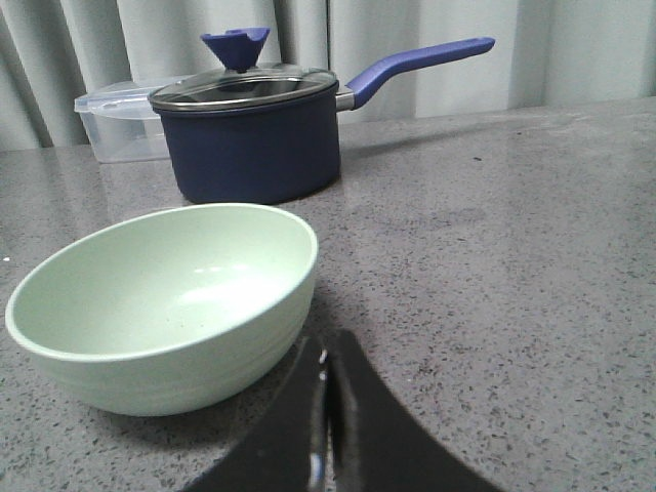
1. Find the depth of the surface at (193, 357).
17.8 cm
2. The surface at (636, 361) is how far from the camera?
22.4 cm
3. Quick check: how far is the surface at (347, 456) from the surface at (501, 337)?
19.8 cm
4. I need to know which of the surface at (501, 337) and the surface at (536, 404) is farther from the camera.
the surface at (501, 337)
5. I need the actual distance from the surface at (636, 361) to the surface at (193, 357), not the on-screen one.
18.9 cm
6. So how far away from us is the surface at (584, 100) in this picture?
66.0 cm
7. How much distance separates the camera from the surface at (347, 456)?
6.9 cm
8. What is the depth value of the surface at (517, 390)?
21.5 cm
